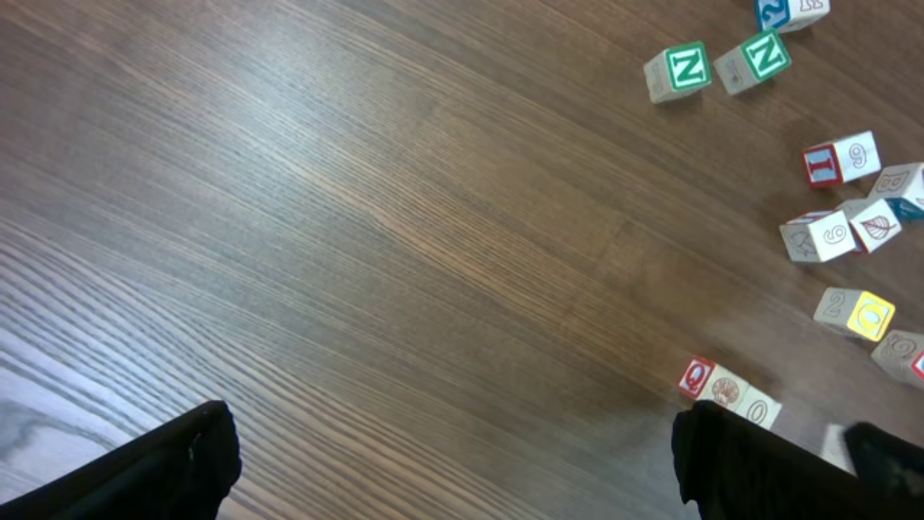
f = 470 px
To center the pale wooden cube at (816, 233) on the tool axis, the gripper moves 255 mm right and 57 mm down.
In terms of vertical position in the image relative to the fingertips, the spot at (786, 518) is further down.
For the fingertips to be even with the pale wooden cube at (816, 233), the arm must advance 238 mm.
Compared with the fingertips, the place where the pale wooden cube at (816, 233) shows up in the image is higher.
